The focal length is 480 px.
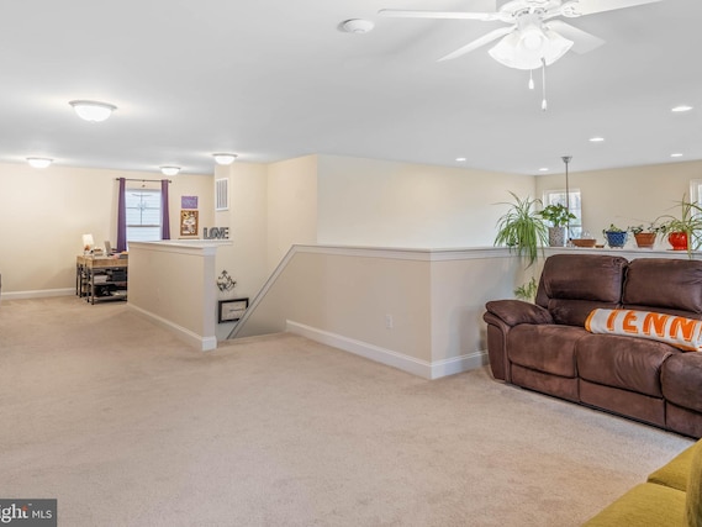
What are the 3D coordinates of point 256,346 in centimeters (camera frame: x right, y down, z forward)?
(-103, 90, 529)

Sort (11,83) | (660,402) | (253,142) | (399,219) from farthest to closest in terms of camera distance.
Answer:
(399,219) > (253,142) > (11,83) > (660,402)

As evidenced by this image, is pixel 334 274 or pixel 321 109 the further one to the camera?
pixel 334 274

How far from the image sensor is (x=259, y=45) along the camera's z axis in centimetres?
283

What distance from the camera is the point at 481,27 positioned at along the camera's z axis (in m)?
2.58

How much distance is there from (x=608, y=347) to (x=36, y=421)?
377 cm

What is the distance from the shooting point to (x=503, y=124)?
4889 millimetres

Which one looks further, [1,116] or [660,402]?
[1,116]

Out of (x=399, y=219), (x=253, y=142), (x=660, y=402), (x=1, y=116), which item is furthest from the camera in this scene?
(x=399, y=219)

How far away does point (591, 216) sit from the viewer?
8867 mm

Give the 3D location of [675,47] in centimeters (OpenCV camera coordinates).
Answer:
(194, -129, 283)

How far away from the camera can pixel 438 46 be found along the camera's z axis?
282 cm

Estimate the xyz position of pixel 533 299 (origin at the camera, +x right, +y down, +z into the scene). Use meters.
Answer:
(1.85, 0.36, 4.83)

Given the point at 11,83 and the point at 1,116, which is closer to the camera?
the point at 11,83

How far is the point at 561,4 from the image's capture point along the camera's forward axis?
1912 mm

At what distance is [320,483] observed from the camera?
2.39 m

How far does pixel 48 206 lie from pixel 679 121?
9471 mm

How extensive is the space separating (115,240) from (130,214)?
0.56 m

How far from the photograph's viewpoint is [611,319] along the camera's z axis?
134 inches

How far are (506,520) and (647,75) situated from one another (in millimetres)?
3117

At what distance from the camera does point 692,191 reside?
7531mm

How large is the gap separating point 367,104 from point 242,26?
1678 millimetres

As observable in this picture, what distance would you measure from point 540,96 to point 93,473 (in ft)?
13.1
